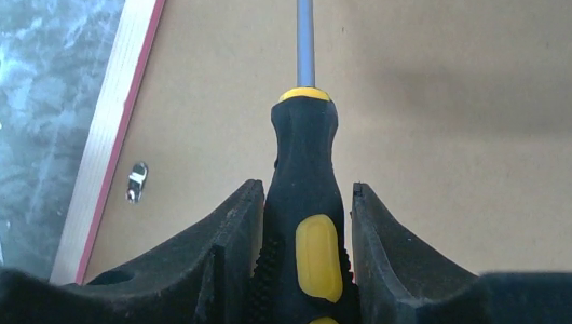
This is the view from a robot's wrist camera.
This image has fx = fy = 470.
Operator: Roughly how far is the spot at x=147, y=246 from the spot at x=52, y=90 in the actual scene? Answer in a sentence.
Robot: It's about 10.0 centimeters.
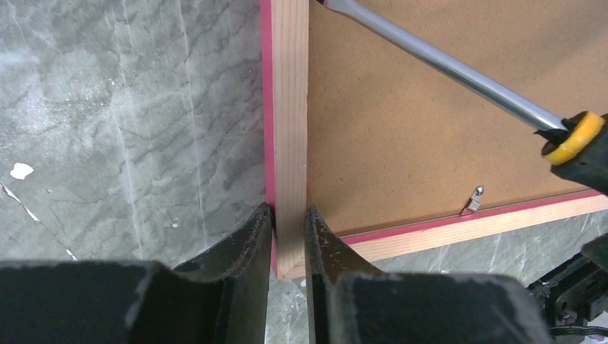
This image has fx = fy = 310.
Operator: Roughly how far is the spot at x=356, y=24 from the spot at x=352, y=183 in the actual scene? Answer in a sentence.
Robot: It's about 7.3 centimeters.
